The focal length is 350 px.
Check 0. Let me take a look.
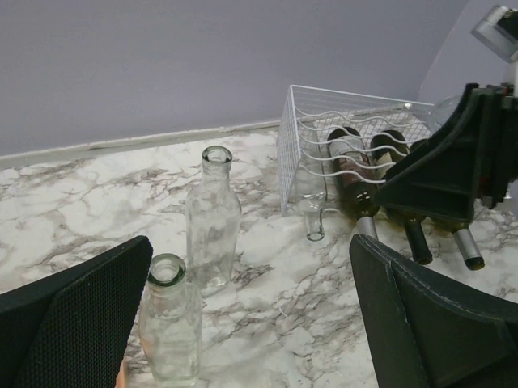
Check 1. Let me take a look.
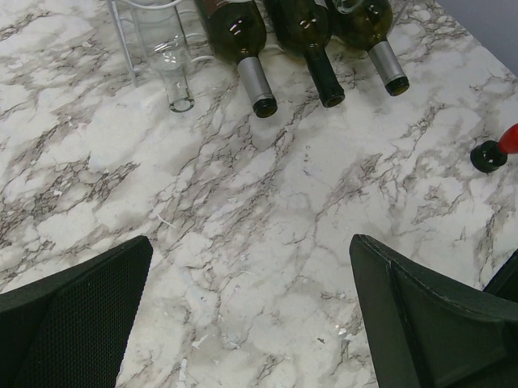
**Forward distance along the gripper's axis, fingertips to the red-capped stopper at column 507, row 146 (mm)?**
248

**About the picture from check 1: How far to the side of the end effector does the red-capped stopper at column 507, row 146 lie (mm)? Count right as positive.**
312

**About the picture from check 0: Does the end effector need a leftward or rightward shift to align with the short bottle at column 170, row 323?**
left

